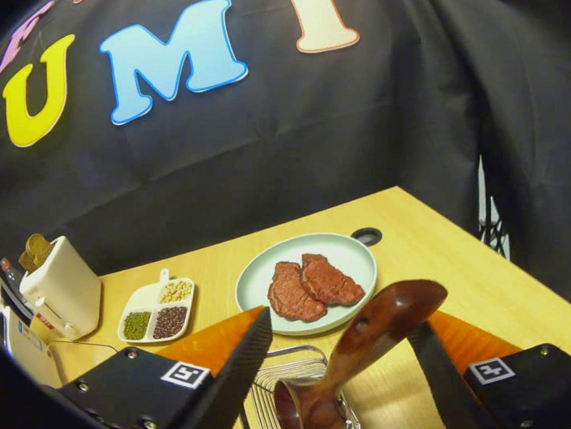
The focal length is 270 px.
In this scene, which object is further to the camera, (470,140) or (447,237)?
(470,140)

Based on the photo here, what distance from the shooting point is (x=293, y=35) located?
0.493m

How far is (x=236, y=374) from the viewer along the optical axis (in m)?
0.087

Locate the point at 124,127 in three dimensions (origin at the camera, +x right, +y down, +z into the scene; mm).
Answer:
(-405, -222, 515)

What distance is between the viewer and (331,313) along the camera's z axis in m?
0.290

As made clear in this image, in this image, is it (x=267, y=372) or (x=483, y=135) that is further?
(x=483, y=135)

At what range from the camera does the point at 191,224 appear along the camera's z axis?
62.7 cm

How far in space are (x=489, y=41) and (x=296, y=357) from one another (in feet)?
2.717

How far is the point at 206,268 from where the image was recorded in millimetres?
471

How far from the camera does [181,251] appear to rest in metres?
0.647

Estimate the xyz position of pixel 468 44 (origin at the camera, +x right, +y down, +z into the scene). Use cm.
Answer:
(43.6, -49.6, 40.3)

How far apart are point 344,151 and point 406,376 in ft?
1.801

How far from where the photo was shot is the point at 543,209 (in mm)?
409

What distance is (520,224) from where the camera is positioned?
50.4cm

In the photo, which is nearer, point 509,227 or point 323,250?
point 323,250

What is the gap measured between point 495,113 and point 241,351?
712mm

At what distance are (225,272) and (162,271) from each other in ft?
0.469

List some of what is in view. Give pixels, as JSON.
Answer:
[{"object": "wire holder", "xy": [270, 399]}, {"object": "spoon", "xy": [360, 346]}]
